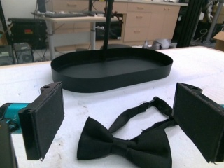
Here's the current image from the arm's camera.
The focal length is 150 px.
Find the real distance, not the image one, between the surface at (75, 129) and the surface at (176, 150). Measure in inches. 4.9 inches
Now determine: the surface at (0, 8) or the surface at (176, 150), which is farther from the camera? The surface at (0, 8)
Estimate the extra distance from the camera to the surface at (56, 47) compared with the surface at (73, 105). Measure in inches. 90.3 inches
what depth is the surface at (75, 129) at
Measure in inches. 7.7 inches
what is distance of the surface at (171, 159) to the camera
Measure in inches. 6.1 inches
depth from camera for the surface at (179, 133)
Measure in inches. 8.1 inches
